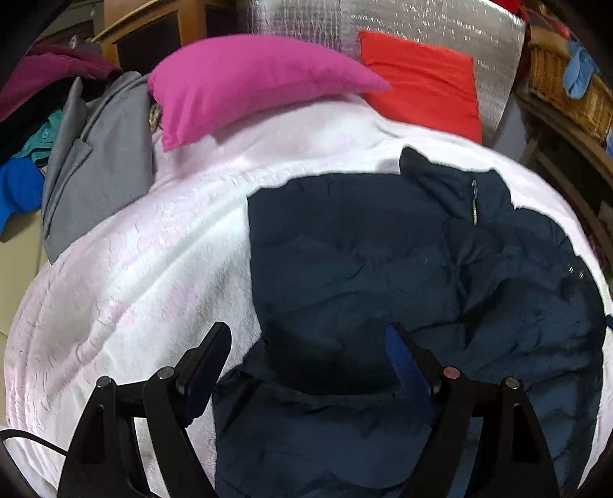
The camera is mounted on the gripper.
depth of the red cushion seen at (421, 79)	494 millimetres
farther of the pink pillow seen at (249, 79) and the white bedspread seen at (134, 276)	the pink pillow
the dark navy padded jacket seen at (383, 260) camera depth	159 millimetres
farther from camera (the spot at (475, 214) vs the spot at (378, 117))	the spot at (378, 117)
